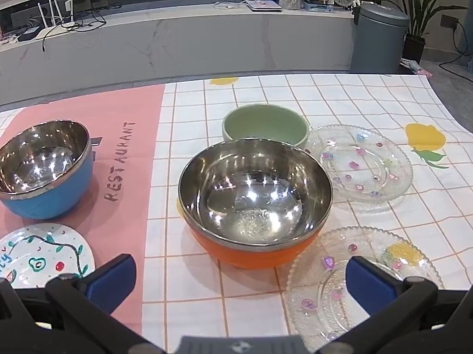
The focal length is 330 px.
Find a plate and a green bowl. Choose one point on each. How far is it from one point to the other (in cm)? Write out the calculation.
Plate: at (367, 169), depth ≈ 39.5 cm
Green bowl: at (258, 120), depth ≈ 40.6 cm
Gap in the image plane ≈ 15.2 cm
Depth gap = 40.6 - 39.5 = 1.1 cm
Straight-line distance = sqrt(gap in the image plane^2 + depth gap^2) = sqrt(15.2^2 + 1.1^2) = 15.2 cm
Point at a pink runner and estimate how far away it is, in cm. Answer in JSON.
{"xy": [110, 216], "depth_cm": 33.5}
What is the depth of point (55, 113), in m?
0.505
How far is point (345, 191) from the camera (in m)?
0.366
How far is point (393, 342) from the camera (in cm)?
5.6
